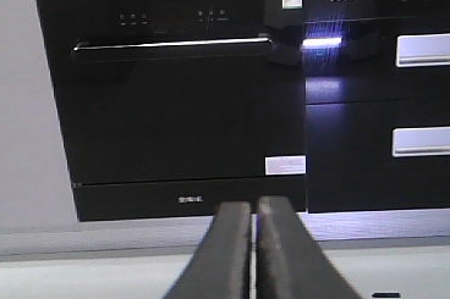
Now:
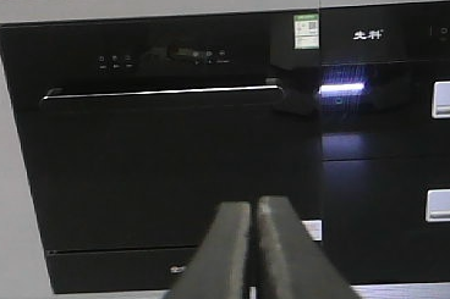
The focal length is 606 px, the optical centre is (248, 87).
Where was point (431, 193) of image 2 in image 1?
[396, 132]
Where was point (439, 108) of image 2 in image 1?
[402, 58]
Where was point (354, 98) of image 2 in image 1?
[332, 50]
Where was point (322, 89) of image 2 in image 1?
[305, 43]
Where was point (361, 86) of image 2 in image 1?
[339, 40]
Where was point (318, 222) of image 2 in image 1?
[302, 158]
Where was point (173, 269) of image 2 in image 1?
[180, 199]
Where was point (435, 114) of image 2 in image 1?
[399, 63]
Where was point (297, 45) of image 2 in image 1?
[284, 6]
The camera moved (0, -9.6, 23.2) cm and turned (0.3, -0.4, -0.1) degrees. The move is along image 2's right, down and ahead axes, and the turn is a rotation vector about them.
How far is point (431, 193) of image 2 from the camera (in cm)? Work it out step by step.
Same point in image 1: (396, 132)
Lens distortion: small
With the camera's turn undone = (396, 132) rotated by (-0.3, 0.4, 0.1) degrees = (400, 136)
Parallax in y = 136 - 193 = -57 px
Pixels from centre = 136 - 87 = 49 px
Depth = (focal length · move down - pixels from centre · move ahead) / parallax = (606 · (-9.6) - 49 · 23.2) / (-57) = (-5817.6 - 1136.8) / (-57) = -6954.4 / (-57) = 122.0 cm
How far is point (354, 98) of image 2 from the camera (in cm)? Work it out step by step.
Same point in image 1: (332, 50)
Lens distortion: small
With the camera's turn undone = (332, 50) rotated by (-0.3, 0.4, 0.1) degrees = (336, 53)
Parallax in y = 53 - 98 = -45 px
Pixels from centre = 53 - 87 = -34 px
Depth = (focal length · move down - pixels from centre · move ahead) / parallax = (606 · (-9.6) - (-34) · 23.2) / (-45) = (-5817.6 - (-788.8)) / (-45) = -5028.8 / (-45) = 111.8 cm
